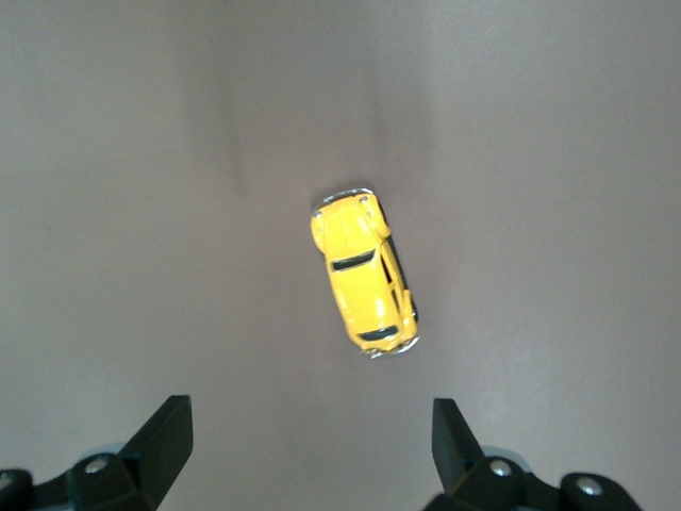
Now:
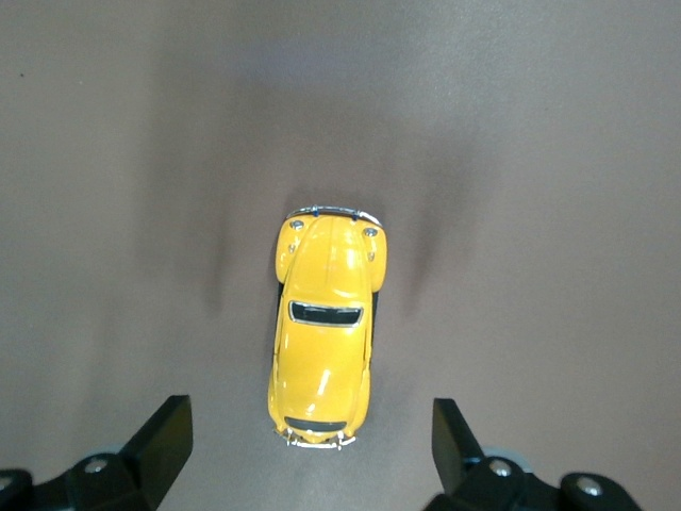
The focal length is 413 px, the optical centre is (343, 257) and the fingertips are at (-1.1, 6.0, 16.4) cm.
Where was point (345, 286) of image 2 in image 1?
[359, 240]
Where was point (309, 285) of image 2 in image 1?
[337, 248]
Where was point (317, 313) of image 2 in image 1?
[348, 262]
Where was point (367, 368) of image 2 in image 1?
[398, 285]
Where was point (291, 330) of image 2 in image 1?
[336, 278]
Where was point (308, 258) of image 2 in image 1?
[330, 231]
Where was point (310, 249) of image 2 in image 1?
[330, 226]
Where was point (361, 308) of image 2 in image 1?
[374, 249]
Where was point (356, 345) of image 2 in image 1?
[379, 273]
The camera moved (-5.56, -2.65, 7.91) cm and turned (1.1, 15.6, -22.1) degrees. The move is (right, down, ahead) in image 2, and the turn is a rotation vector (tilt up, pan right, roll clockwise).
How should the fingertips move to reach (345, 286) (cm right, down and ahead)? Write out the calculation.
Same point in image 1: (359, 240)
Lens distortion: small
Corrected for the turn = (359, 240) rotated by (-1.1, -15.6, 22.1) degrees = (252, 233)
Disparity in x = 252 - 345 = -93 px
Pixels from centre = 252 - 343 = -91 px
Depth = (focal length * move right - pixels from centre * move ahead) / disparity = (413 * (-5.56) - (-91) * 7.91) / (-93) = (-2296.28 - (-719.81)) / (-93) = -1576.47 / (-93) = 17.0 cm
Right of the camera = (x - centre x) * depth / focal length = (345 - 343) * 17.0 / 413 = 0.1 cm
Down from the camera = (y - centre y) * depth / focal length = (286 - 257) * 17.0 / 413 = 1.2 cm
Offset = (right, down, depth) - fingertips = (0.1, 1.2, 17.0) - (-1.1, 6.0, 16.4) = (1.2, -4.8, 0.6) cm
Between the fingers? no
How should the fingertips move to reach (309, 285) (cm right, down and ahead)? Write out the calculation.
Same point in image 1: (337, 248)
Lens distortion: small
Corrected for the turn = (337, 248) rotated by (-1.1, -15.6, 22.1) degrees = (227, 232)
Disparity in x = 227 - 309 = -82 px
Pixels from centre = 227 - 343 = -116 px
Depth = (focal length * move right - pixels from centre * move ahead) / disparity = (413 * (-5.56) - (-116) * 7.91) / (-82) = (-2296.28 - (-917.56)) / (-82) = -1378.72 / (-82) = 16.8 cm
Right of the camera = (x - centre x) * depth / focal length = (309 - 343) * 16.8 / 413 = -1.4 cm
Down from the camera = (y - centre y) * depth / focal length = (285 - 257) * 16.8 / 413 = 1.1 cm
Offset = (right, down, depth) - fingertips = (-1.4, 1.1, 16.8) - (-1.1, 6.0, 16.4) = (-0.3, -4.9, 0.4) cm
Between the fingers? no
